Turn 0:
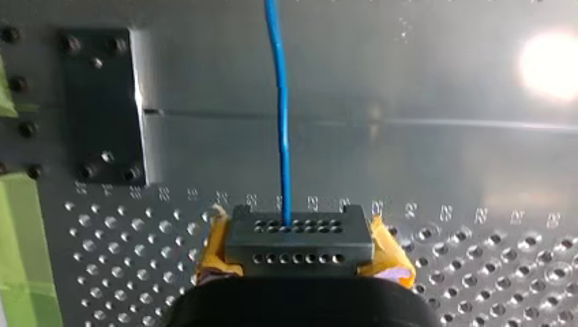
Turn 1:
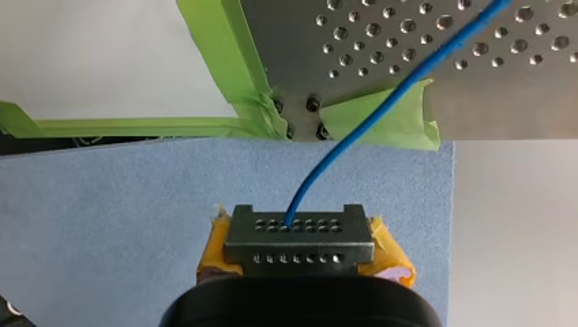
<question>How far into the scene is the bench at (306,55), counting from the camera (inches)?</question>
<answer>Somewhere near 11.0 inches.</answer>
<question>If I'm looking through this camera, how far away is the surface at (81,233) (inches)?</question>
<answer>Roughly 19.9 inches from the viewpoint.</answer>
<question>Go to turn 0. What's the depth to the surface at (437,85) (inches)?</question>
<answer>About 8.9 inches from the camera.</answer>
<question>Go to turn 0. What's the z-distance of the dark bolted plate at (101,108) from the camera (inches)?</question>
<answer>Approximately 10.1 inches.</answer>
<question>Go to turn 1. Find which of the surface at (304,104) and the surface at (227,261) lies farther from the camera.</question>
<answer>I'd go with the surface at (304,104).</answer>
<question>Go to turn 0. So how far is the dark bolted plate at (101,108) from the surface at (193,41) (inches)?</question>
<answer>It comes to 2.9 inches.</answer>
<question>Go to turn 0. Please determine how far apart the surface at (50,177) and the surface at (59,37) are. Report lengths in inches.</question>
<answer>Somewhere around 3.8 inches.</answer>
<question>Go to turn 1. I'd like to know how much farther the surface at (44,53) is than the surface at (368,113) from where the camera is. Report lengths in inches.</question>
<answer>The surface at (44,53) is 1.9 inches farther back.</answer>
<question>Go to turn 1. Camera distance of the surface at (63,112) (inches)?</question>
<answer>16.1 inches, roughly.</answer>
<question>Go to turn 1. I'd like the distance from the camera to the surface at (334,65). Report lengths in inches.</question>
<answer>Approximately 11.0 inches.</answer>
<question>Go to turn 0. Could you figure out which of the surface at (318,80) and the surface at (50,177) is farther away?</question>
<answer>The surface at (50,177).</answer>
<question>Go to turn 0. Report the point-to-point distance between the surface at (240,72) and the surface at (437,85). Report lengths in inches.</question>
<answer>4.4 inches or so.</answer>
